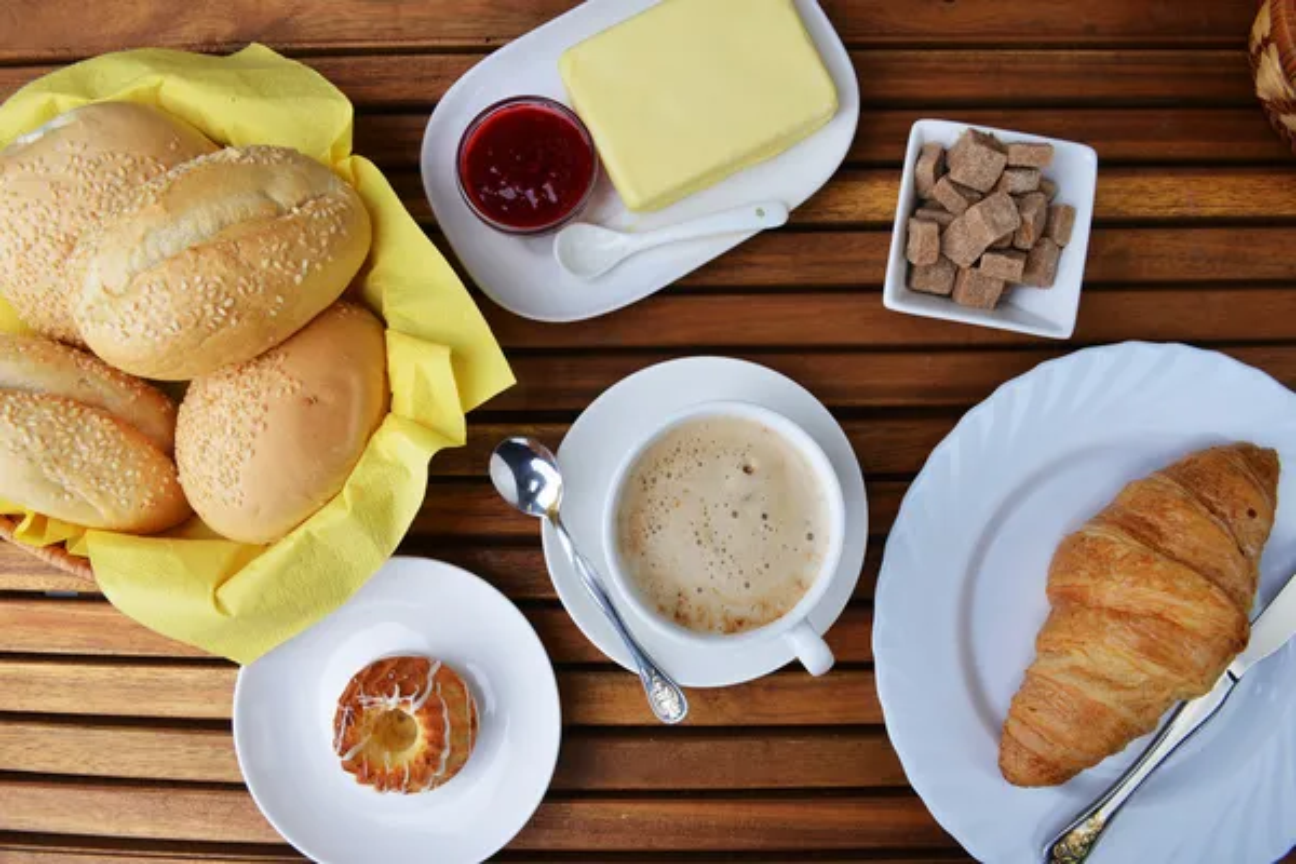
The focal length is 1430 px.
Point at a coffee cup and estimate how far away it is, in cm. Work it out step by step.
Pixel: (720, 549)
Endpoints: (679, 413), (815, 675)
Size in the image = sqrt((815 - 679)**2 + (675 - 413)**2) = 295 px
Real size ~ 12.5 cm
Distance from the camera = focal length * real size / size in the image = 1430 * 12.5 / 295 = 60.6 cm
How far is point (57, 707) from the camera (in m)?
0.67
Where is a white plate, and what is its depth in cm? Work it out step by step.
Pixel: (623, 435)
Endpoints: (662, 664), (709, 357)
Size in the image = sqrt((709 - 662)**2 + (664 - 357)**2) = 311 px
Real size ~ 13.9 cm
Distance from the camera = focal length * real size / size in the image = 1430 * 13.9 / 311 = 63.9 cm
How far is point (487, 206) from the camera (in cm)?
63.6
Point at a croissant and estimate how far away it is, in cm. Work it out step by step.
Pixel: (1143, 612)
Endpoints: (1018, 785), (1256, 448)
Size in the image = sqrt((1256 - 1018)**2 + (785 - 448)**2) = 413 px
Real size ~ 17.4 cm
Distance from the camera = focal length * real size / size in the image = 1430 * 17.4 / 413 = 60.2 cm
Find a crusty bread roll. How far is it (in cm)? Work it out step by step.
Pixel: (217, 262)
Endpoints: (78, 327), (359, 197)
Size in the image = sqrt((359 - 78)**2 + (327 - 197)**2) = 310 px
Real size ~ 12.6 cm
Distance from the camera = focal length * real size / size in the image = 1430 * 12.6 / 310 = 58.1 cm
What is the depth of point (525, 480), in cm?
63.6
